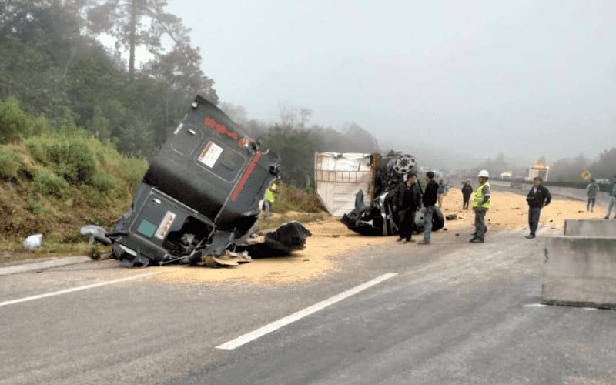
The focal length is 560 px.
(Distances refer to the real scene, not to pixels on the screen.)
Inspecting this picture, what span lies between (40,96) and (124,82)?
15338mm

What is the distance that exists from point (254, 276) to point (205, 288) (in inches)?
42.7

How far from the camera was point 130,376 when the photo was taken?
423 centimetres

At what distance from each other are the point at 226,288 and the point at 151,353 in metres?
2.84

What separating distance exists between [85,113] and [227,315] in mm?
37635

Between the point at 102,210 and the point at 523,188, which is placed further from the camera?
the point at 523,188

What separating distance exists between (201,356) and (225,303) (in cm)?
198

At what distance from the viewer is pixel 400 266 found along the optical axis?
9484 millimetres

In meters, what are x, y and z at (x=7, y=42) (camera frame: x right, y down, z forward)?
(-20.31, -10.12, 38.03)

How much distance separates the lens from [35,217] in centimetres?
1240

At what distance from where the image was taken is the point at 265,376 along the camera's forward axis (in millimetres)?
4223

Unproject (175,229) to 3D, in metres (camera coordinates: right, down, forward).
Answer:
(-2.24, 0.63, 9.51)

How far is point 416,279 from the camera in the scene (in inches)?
323

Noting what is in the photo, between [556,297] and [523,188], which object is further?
[523,188]

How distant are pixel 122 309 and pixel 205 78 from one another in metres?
52.1

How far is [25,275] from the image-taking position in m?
8.91

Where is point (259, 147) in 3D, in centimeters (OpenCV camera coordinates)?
(-88, -81, 1016)

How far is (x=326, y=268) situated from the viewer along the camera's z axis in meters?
9.39

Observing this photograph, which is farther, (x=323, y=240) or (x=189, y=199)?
(x=323, y=240)

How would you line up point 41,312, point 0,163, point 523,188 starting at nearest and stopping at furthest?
1. point 41,312
2. point 0,163
3. point 523,188

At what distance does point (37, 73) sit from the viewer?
115 ft

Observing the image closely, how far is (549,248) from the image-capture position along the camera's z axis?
673 centimetres

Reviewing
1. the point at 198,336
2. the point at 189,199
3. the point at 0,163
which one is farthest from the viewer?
the point at 0,163
